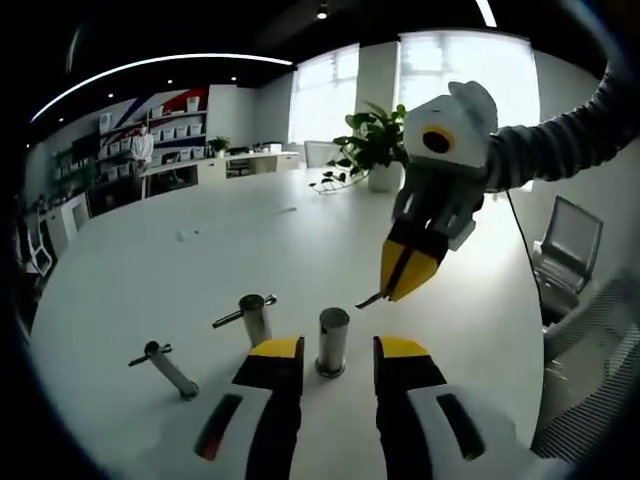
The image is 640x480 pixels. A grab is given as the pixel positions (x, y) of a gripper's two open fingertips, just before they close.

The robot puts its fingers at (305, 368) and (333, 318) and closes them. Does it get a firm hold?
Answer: Yes

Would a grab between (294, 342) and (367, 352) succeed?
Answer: Yes

